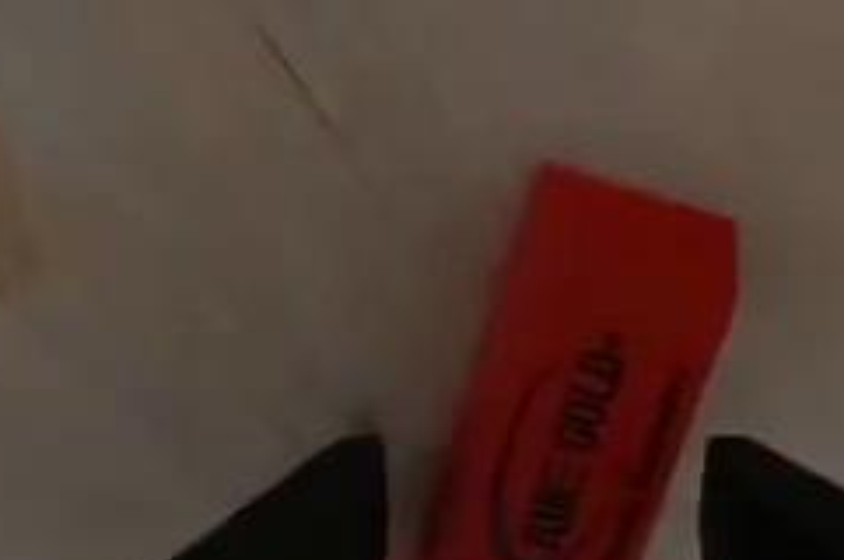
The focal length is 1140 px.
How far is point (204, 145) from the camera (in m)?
0.094
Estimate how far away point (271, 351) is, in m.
0.099
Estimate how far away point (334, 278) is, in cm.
9.9
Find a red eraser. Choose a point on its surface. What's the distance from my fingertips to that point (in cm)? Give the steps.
Where the fingertips would meet: pixel (564, 499), depth ≈ 11.0 cm
Red eraser: pixel (618, 288), depth ≈ 9.9 cm
Ahead = object depth - fingertip depth = 9.9 - 11.0 = -1.1 cm
Right of the fingertips ≈ 0.4 cm
Down from the fingertips ≈ -2.0 cm
Straight-line distance = √(ahead² + right² + down²) = √((-1.1)² + 0.4² + (-2.0)²) = 2.3 cm
